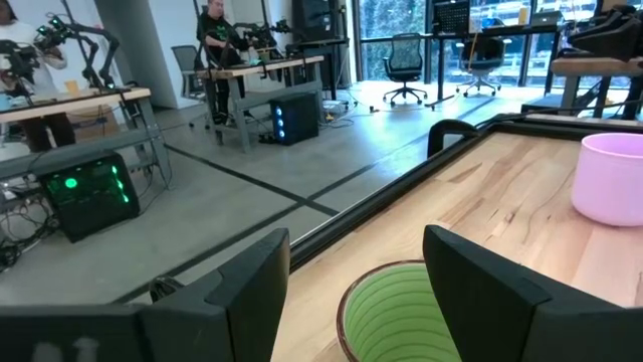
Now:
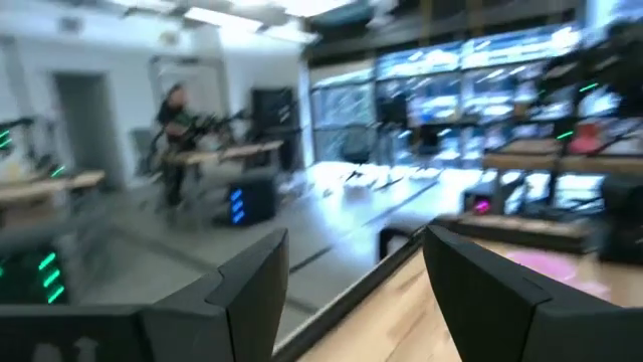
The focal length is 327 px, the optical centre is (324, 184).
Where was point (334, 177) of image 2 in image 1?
[379, 95]
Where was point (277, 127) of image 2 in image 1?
[320, 38]
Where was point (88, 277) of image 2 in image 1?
[151, 186]
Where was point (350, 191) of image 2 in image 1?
[396, 109]
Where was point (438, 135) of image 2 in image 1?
[498, 44]
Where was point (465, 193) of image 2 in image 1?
[527, 107]
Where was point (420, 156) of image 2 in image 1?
[475, 72]
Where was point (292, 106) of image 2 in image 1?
[336, 14]
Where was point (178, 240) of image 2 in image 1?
[227, 156]
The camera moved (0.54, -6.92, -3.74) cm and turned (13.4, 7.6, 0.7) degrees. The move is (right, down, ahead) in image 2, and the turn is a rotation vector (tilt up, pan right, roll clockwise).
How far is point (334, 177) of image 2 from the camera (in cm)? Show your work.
Same point in image 1: (379, 95)
Lens distortion: small
With the camera's turn undone = (379, 95) rotated by (-13.4, -7.6, -0.7) degrees = (333, 174)
Shift in y = 174 − 177 = -3 px, too small to triangulate
Depth by eye ≈ 569.2 cm
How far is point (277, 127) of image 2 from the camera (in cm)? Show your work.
Same point in image 1: (320, 38)
Lens distortion: small
With the camera's turn undone = (320, 38) rotated by (-13.4, -7.6, -0.7) degrees = (277, 122)
Shift in y = 122 − 127 = -5 px, too small to triangulate
Depth by eye ≈ 450.8 cm
